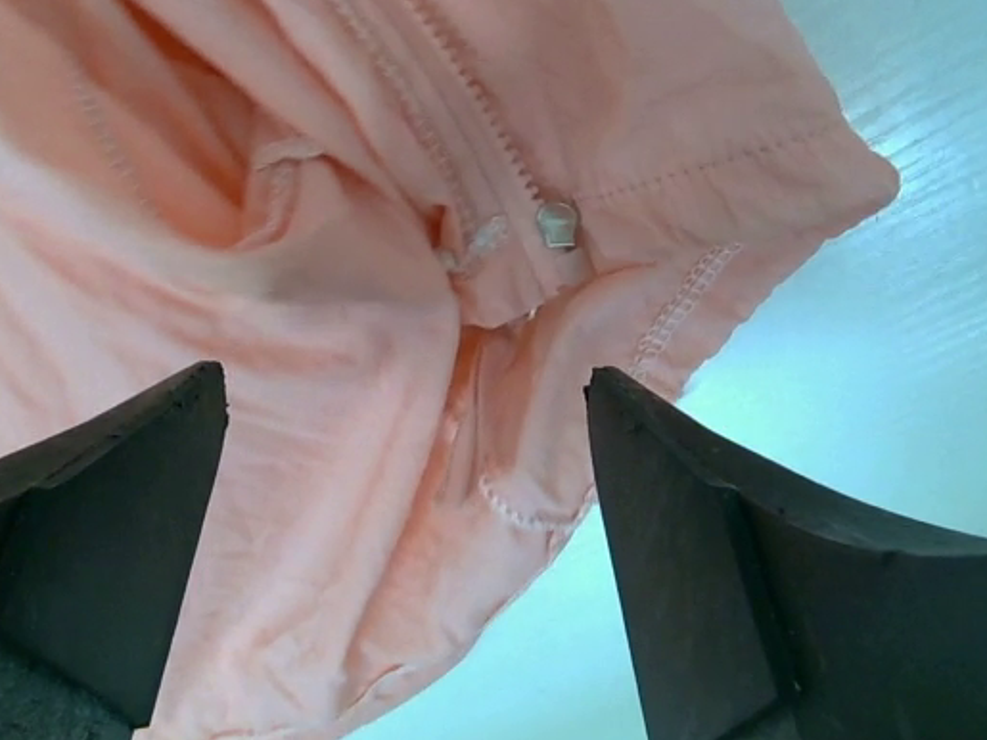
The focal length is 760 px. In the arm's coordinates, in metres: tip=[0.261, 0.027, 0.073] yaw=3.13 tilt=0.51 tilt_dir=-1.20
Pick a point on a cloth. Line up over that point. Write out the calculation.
Cloth: at (269, 104)
Spot straight below the gripper: (433, 321)
Gap right in the picture ≈ -0.037 m
Gap up in the picture ≈ 0.048 m
Picture right, in the arm's axes = (cos(yaw), sin(yaw)) = (cos(3.13), sin(3.13)) = (-1.000, 0.012)
Picture up, in the arm's axes = (-sin(yaw), cos(yaw)) = (-0.012, -1.000)
Move = gap right × picture right + gap up × picture up = -0.037 × (-1.000, 0.012) + 0.048 × (-0.012, -1.000) = (0.036, -0.048) m
Target = tip + move = (0.261, 0.027) + (0.036, -0.048) = (0.297, -0.021) m
Length of the move = √(0.036² + (-0.048)²) = 0.060 m
Already lined up (within 0.02 m)? 0.060 ≥ 0.02, so no
